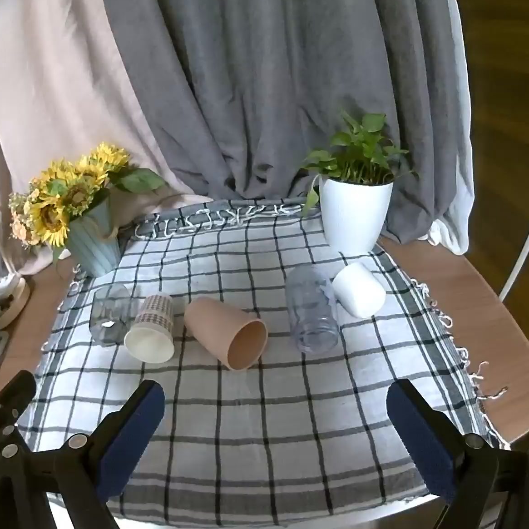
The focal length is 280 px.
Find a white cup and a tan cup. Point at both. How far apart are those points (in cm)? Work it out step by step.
White cup: pixel (358, 290), depth ≈ 39.1 cm
Tan cup: pixel (228, 331), depth ≈ 33.1 cm
Difference across the image ≈ 18.3 cm
Depth difference = 39.1 - 33.1 = 6.0 cm
Total distance = √(difference across the image² + depth difference²) = √(18.3² + 6.0²) = 19.3 cm
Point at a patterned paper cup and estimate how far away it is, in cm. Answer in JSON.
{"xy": [152, 329], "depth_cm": 34.3}
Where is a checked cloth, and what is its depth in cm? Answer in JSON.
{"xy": [271, 422], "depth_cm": 31.5}
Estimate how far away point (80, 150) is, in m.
0.462
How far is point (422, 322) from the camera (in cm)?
40.3
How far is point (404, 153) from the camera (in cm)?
44.7
